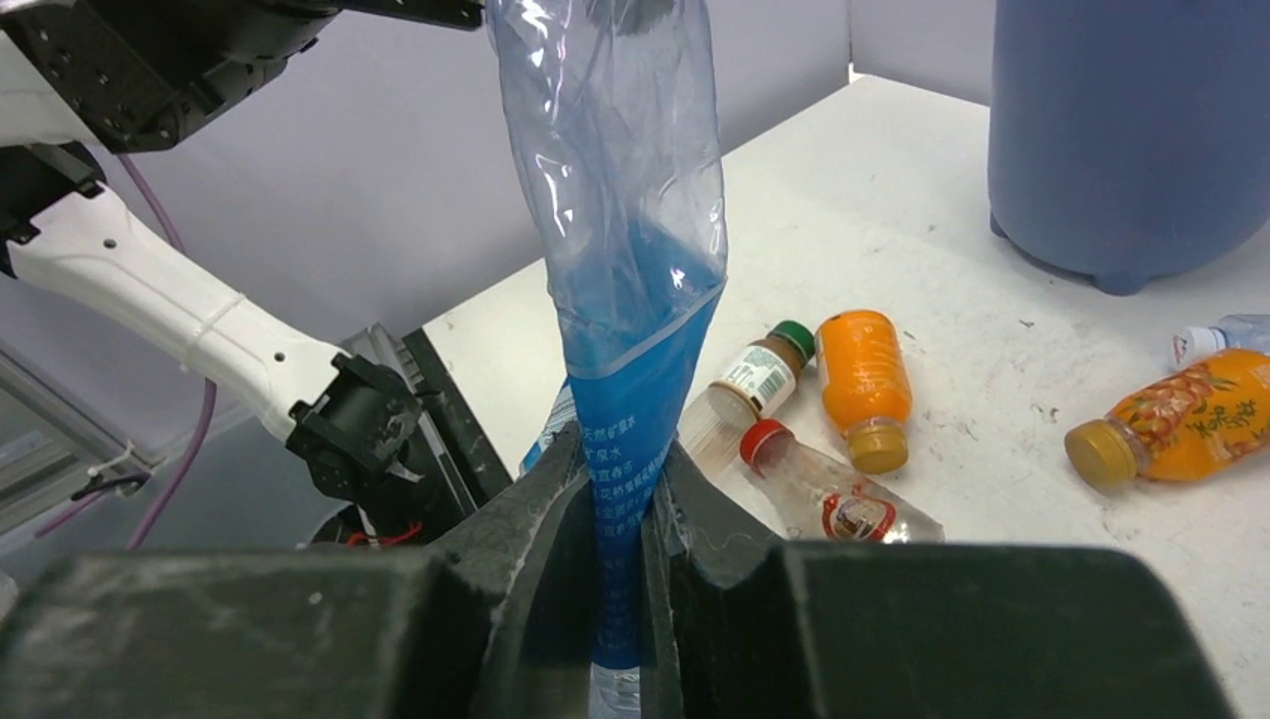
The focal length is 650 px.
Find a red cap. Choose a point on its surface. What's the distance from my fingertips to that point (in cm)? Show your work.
Where the fingertips would meet: at (617, 438), depth ≈ 14.9 cm
Red cap: at (769, 427), depth ≈ 47.7 cm
Ahead = object depth - fingertip depth = 47.7 - 14.9 = 32.8 cm
Right of the fingertips ≈ 10.5 cm
Down from the fingertips ≈ 3.2 cm
Straight-line distance = sqrt(ahead^2 + right^2 + down^2) = sqrt(32.8^2 + 10.5^2 + 3.2^2) = 34.6 cm
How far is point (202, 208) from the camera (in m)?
0.617
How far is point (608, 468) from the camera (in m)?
0.101
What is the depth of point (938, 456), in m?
0.469
